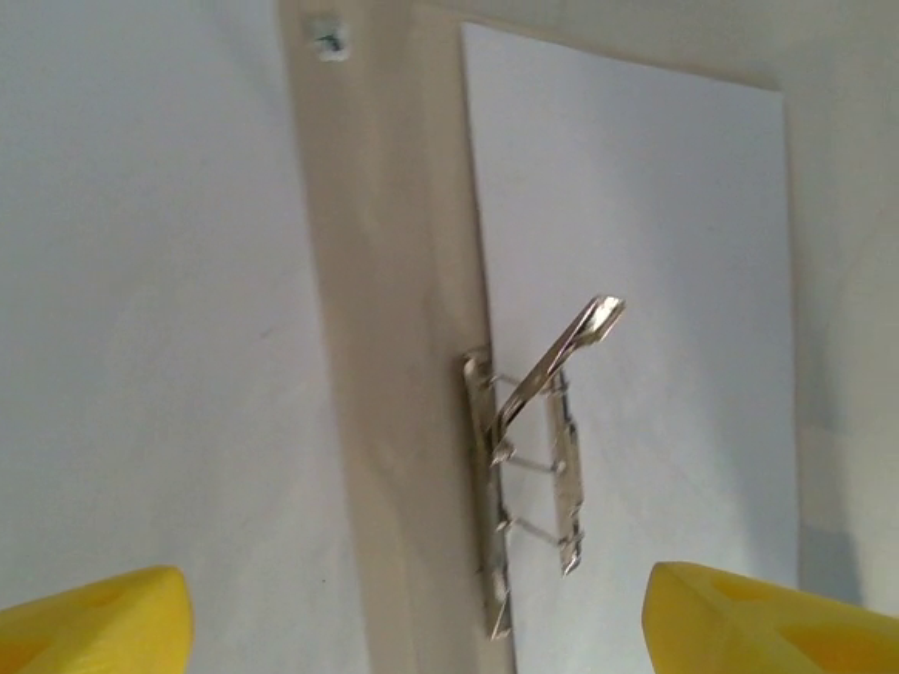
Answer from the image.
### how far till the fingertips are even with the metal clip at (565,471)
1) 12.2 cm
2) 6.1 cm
1) 12.2 cm

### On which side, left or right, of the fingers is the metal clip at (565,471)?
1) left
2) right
2) right

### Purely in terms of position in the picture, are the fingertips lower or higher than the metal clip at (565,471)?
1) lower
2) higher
1) lower

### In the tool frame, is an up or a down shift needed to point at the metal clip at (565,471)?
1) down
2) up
1) down

